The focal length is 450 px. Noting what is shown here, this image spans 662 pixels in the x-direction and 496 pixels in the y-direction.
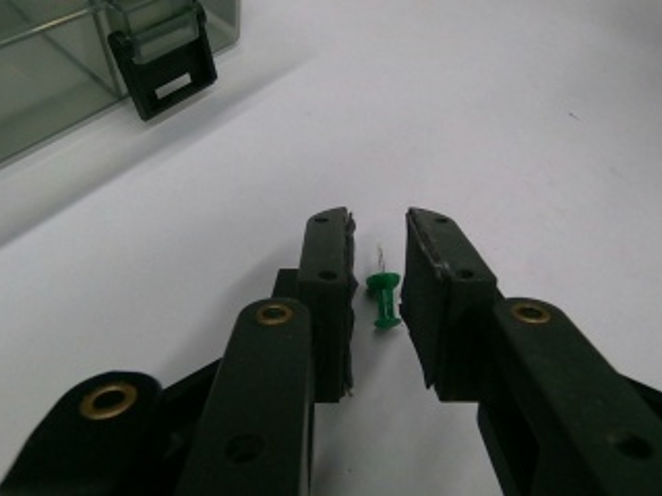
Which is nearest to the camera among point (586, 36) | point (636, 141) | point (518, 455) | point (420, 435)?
point (518, 455)

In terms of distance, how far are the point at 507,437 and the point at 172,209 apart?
0.097 m

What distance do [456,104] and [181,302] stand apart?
119 millimetres

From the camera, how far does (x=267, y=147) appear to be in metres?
0.139

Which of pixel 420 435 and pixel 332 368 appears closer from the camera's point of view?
pixel 332 368

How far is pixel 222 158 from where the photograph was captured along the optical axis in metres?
0.134

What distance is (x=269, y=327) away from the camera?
0.220ft

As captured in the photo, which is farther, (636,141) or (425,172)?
(636,141)

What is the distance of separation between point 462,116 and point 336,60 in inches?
1.99

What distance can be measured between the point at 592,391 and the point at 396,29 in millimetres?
166

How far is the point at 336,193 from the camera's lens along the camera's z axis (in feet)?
0.442

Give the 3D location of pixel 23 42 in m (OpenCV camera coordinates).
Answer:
(-0.069, -0.046, 0.103)

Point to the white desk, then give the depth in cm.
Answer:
[582,156], 16.3 cm

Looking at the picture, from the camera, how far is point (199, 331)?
10.7 cm

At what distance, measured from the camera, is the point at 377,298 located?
0.364ft

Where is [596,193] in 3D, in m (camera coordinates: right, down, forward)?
(0.095, -0.020, 0.155)

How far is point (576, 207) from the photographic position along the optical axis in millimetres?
150

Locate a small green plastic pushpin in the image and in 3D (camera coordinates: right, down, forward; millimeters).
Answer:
(383, 300), at (13, 13, 112)

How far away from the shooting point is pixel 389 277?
10.9 centimetres
